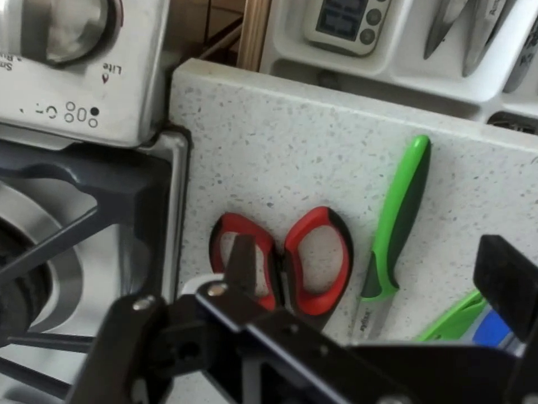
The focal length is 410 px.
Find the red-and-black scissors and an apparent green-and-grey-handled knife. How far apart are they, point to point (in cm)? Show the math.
Red-and-black scissors: at (311, 306), depth ≈ 28.3 cm
Apparent green-and-grey-handled knife: at (403, 198), depth ≈ 23.5 cm
Offset across the image ≈ 8.9 cm
Depth offset = 28.3 − 23.5 = 4.8 cm
Distance = √(offset across the image² + depth offset²) = √(8.9² + 4.8²) = 10.1 cm
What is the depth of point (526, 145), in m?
0.236
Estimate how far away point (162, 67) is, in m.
0.210
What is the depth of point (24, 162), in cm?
20.4
